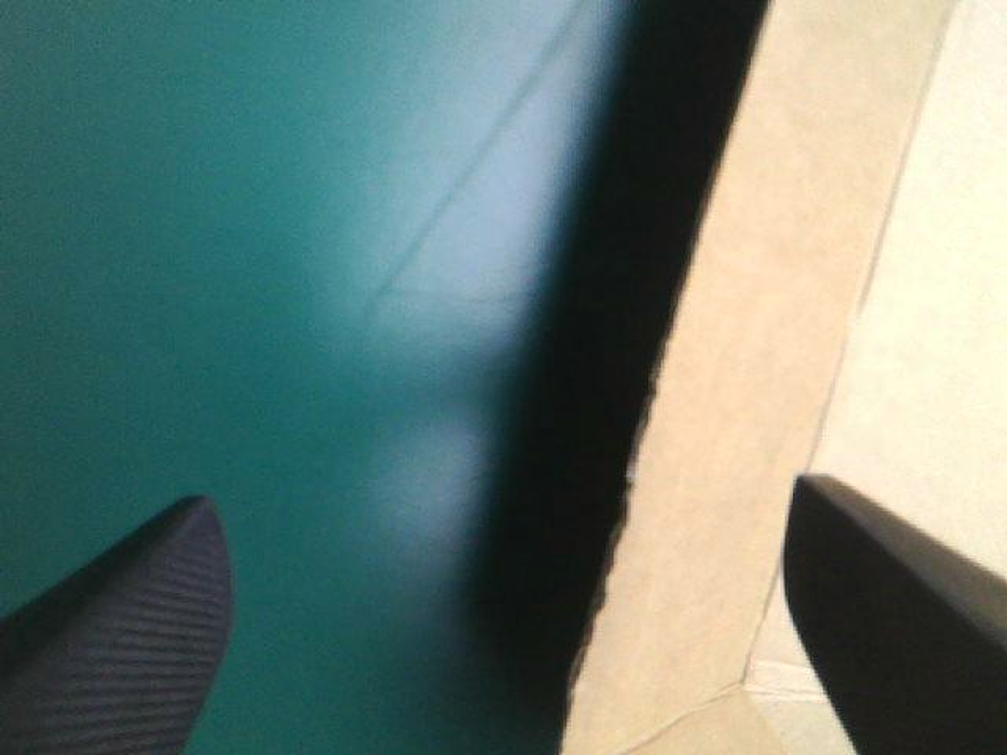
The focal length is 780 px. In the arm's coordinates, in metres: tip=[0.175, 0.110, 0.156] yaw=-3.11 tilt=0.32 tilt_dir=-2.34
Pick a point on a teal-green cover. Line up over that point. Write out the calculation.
Teal-green cover: pixel (236, 236)
Going straight down, the gripper lands at: (425, 417)
Gap right in the image ≈ -0.043 m
Gap up in the image ≈ 0.048 m
Image right, in the arm's axes = (cos(yaw), sin(yaw)) = (cos(-3.11), sin(-3.11)) = (-1.000, -0.032)
Image up, in the arm's axes = (-sin(yaw), cos(yaw)) = (0.032, -1.000)
Move = gap right × image right + gap up × image up = -0.043 × (-1.000, -0.032) + 0.048 × (0.032, -1.000) = (0.045, -0.047) m
New position = tip + move = (0.175, 0.110) + (0.045, -0.047) = (0.220, 0.063) m
Length of the move = √(0.045² + (-0.047)²) = 0.065 m
Already lined up (within 0.02 m)? 0.065 ≥ 0.02, so no
